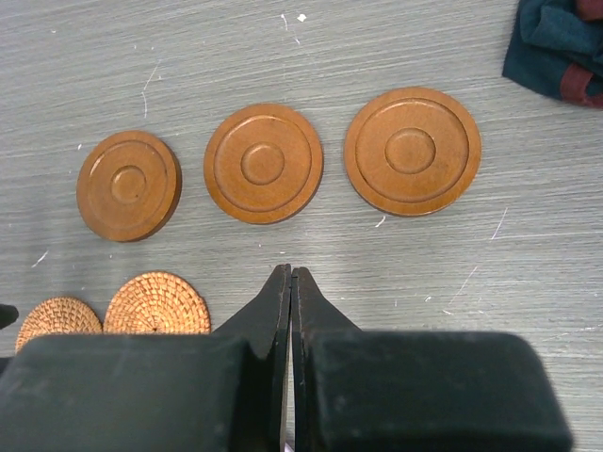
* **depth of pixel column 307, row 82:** 34.1 cm
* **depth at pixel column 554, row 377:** 27.0 cm
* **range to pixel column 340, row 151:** 32.6 cm
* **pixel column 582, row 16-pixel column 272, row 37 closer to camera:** pixel column 582, row 16
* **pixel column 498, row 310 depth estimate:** 28.4 cm
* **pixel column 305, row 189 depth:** 31.8 cm
